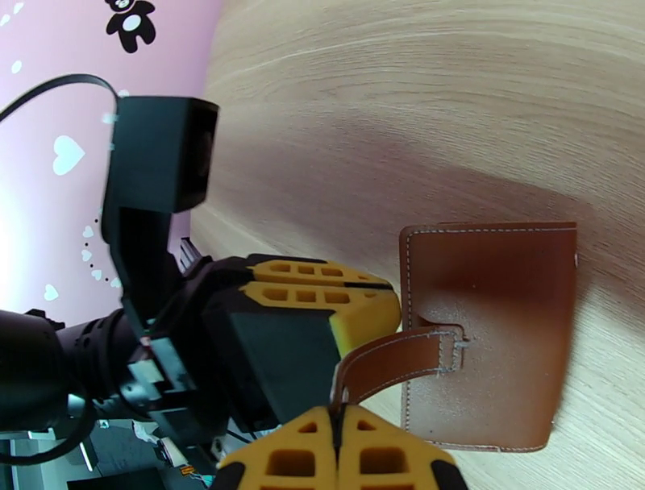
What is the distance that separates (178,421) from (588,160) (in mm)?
189

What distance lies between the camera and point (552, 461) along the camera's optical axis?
11.9 cm

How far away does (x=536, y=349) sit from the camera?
0.372 ft

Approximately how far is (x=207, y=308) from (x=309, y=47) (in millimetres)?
232

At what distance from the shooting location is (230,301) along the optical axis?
119 millimetres

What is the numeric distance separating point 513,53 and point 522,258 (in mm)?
99

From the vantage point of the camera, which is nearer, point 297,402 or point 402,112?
point 297,402

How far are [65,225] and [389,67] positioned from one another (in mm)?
590

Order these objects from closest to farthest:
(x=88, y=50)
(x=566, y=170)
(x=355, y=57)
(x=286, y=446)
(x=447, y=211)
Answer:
1. (x=286, y=446)
2. (x=566, y=170)
3. (x=447, y=211)
4. (x=355, y=57)
5. (x=88, y=50)

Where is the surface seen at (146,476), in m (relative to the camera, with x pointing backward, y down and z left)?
(-2.409, 2.270, 1.915)

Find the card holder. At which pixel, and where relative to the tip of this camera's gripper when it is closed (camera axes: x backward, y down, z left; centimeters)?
[492, 306], offset (-3.2, -2.8, -5.9)

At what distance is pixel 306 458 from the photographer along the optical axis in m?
0.068

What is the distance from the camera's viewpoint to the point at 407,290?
138 mm

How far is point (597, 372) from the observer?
10.7 cm

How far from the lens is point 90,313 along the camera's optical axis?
533 mm

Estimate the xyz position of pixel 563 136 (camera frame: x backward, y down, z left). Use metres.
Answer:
(-0.114, -0.050, -0.099)

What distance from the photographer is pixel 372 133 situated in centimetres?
20.4
